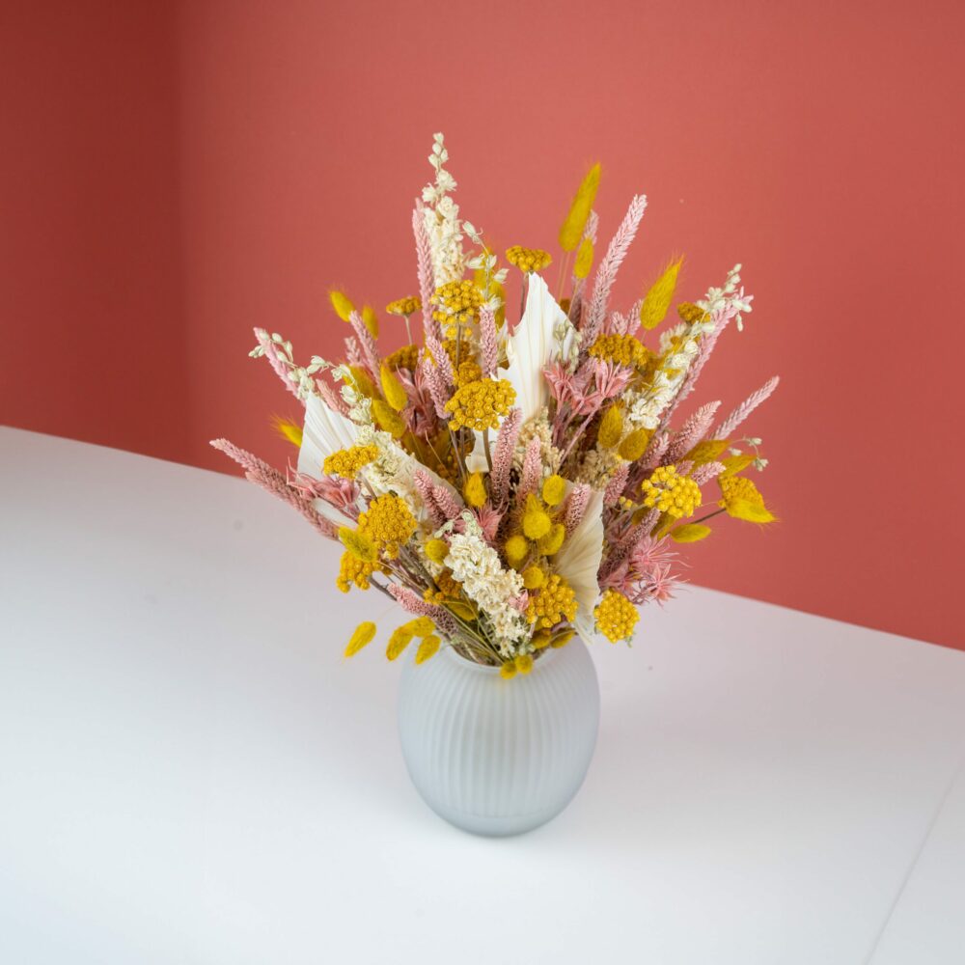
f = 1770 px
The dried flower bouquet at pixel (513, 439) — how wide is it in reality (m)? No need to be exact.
0.36 m
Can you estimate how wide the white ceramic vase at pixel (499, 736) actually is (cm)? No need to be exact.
14 cm
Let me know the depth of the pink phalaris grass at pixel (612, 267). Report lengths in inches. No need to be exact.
47 in
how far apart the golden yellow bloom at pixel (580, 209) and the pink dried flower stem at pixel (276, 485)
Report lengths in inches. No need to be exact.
11 in
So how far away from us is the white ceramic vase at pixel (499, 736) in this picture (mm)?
1258 mm
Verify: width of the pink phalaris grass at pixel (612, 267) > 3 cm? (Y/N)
N
